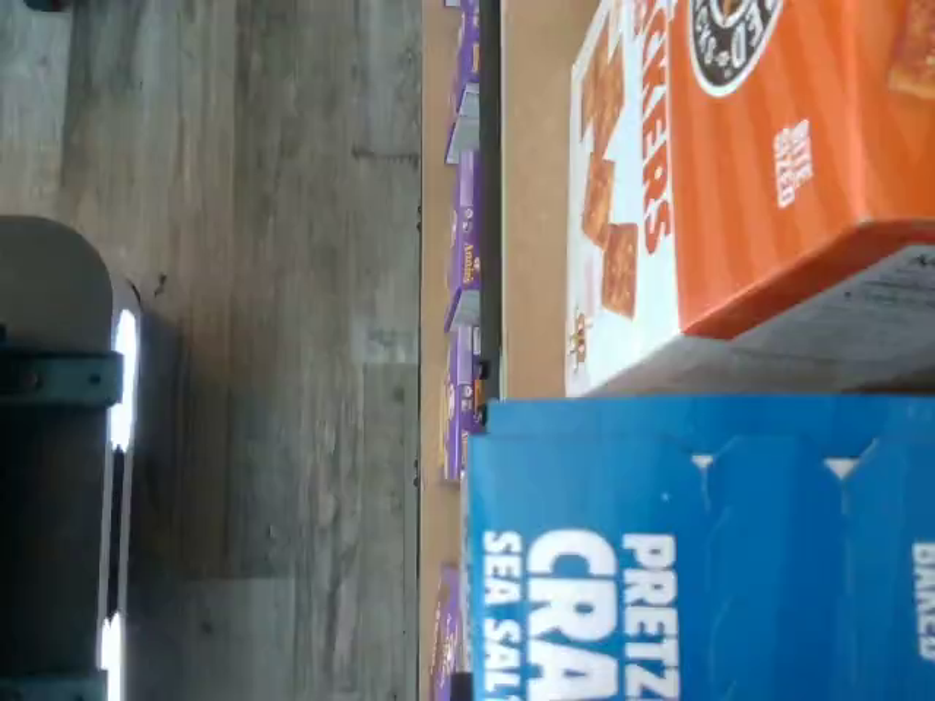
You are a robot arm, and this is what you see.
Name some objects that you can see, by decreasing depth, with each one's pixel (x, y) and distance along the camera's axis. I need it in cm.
purple box: [463, 133], 95.9 cm
purple box: [463, 275], 81.5 cm
purple box: [447, 646], 79.6 cm
purple box: [460, 421], 79.0 cm
orange cracker box: [751, 186], 16.8 cm

